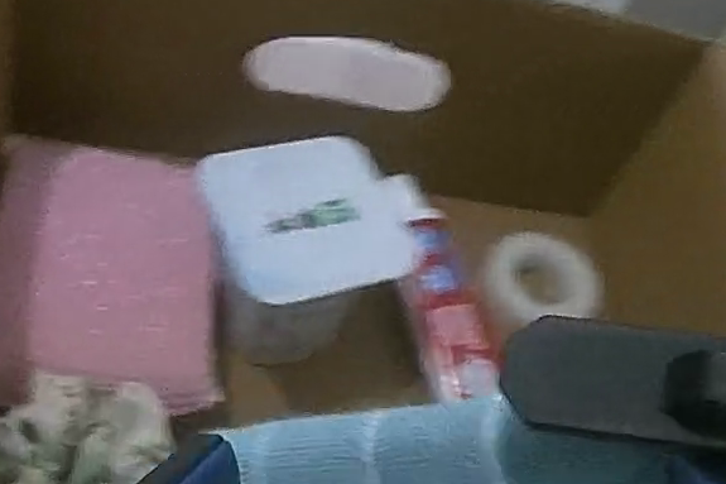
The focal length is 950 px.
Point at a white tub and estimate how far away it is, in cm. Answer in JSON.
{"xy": [301, 238], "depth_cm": 29.6}
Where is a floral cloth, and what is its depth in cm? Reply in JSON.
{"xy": [61, 465], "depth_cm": 23.3}
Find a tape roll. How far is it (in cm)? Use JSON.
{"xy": [547, 276], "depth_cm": 39.9}
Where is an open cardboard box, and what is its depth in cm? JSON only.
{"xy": [73, 10], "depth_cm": 31.0}
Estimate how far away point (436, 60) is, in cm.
35.8
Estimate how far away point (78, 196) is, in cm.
30.5
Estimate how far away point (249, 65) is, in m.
0.345
